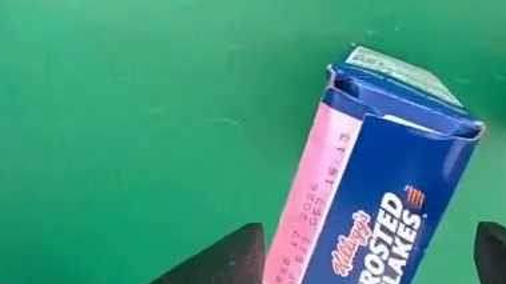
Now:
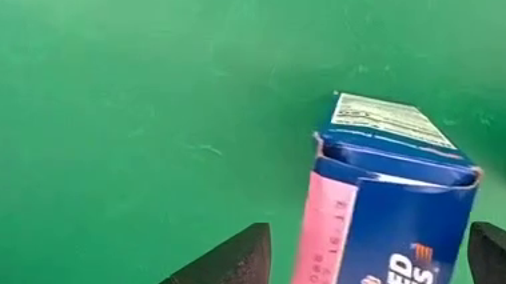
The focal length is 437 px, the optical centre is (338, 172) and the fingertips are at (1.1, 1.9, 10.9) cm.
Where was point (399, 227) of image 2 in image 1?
[397, 169]
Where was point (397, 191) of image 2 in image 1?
[400, 132]
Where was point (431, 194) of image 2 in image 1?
[433, 140]
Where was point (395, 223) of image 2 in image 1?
[394, 164]
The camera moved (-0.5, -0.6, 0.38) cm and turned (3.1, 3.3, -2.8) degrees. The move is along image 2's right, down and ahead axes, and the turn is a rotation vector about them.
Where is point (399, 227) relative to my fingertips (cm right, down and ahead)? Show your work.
In image 1: (397, 169)
Lens distortion: small
Without the rotation = (397, 169) rotated by (-3.1, -3.3, 2.8) degrees = (371, 195)
Shift in y = 195 - 227 = -32 px
Pixels from centre = 195 - 172 = 23 px
Depth = (focal length · move down - pixels from centre · move ahead) / shift = (437 · (-0.6) - 23 · 0.38) / (-32) = (-262.2 - 8.74) / (-32) = -270.94 / (-32) = 8.5 cm
Right of the camera = (x - centre x) · depth / focal length = (399 - 338) · 8.5 / 437 = 1.2 cm
Down from the camera = (y - centre y) · depth / focal length = (227 - 172) · 8.5 / 437 = 1.1 cm
From the fingertips = (right, down, depth) - fingertips = (1.2, 1.1, 8.5) - (1.1, 1.9, 10.9) = (0.1, -0.8, -2.4) cm
Between the fingers? maybe
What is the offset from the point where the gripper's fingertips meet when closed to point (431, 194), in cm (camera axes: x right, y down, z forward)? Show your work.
In image 1: (433, 140)
Lens distortion: small
Without the rotation = (433, 140) rotated by (-3.1, -3.3, 2.8) degrees = (408, 168)
Shift in y = 168 - 194 = -26 px
Pixels from centre = 168 - 172 = -4 px
Depth = (focal length · move down - pixels from centre · move ahead) / shift = (437 · (-0.6) - (-4) · 0.38) / (-26) = (-262.2 - (-1.52)) / (-26) = -260.68 / (-26) = 10.0 cm
Right of the camera = (x - centre x) · depth / focal length = (431 - 338) · 10.0 / 437 = 2.1 cm
Down from the camera = (y - centre y) · depth / focal length = (194 - 172) · 10.0 / 437 = 0.5 cm
From the fingertips = (right, down, depth) - fingertips = (2.1, 0.5, 10.0) - (1.1, 1.9, 10.9) = (1.0, -1.4, -0.9) cm
Between the fingers? maybe
